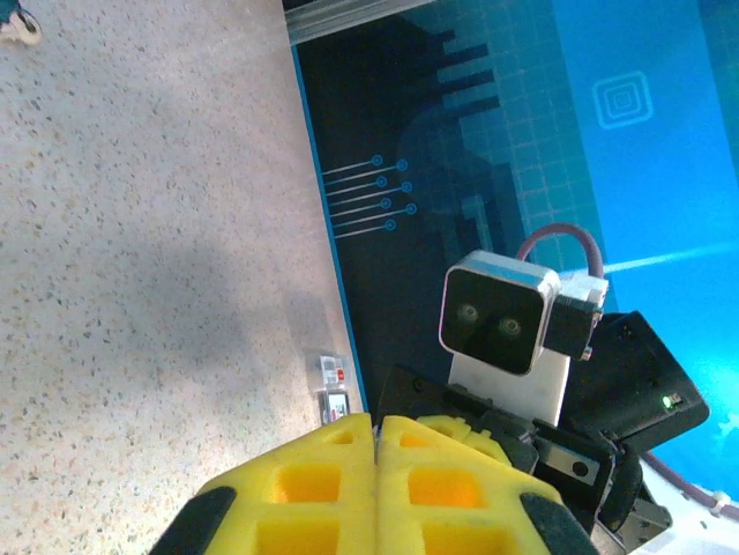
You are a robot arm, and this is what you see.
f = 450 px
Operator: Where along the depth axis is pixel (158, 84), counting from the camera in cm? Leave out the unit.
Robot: 32.2
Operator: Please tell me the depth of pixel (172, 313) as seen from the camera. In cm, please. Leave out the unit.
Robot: 28.6
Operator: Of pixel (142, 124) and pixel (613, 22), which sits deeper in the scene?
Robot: pixel (613, 22)
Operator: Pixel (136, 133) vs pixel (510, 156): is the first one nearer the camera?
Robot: Yes.
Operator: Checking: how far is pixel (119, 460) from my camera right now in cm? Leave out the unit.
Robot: 22.1
